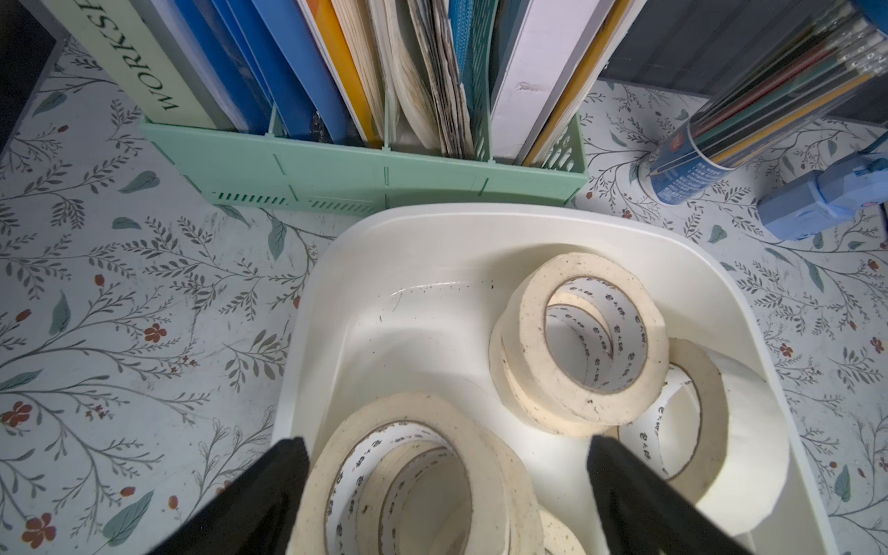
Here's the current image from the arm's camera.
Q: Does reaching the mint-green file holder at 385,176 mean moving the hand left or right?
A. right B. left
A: B
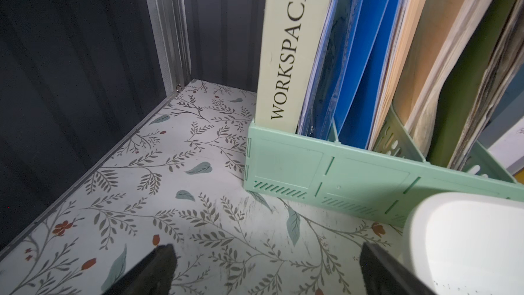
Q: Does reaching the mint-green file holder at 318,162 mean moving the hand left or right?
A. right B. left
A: A
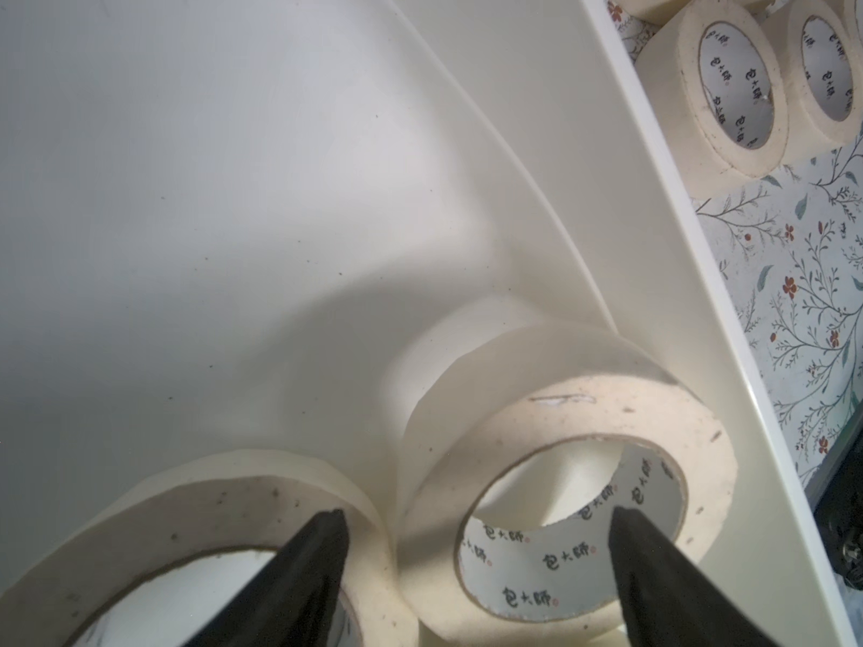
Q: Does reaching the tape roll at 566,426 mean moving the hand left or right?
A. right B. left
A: A
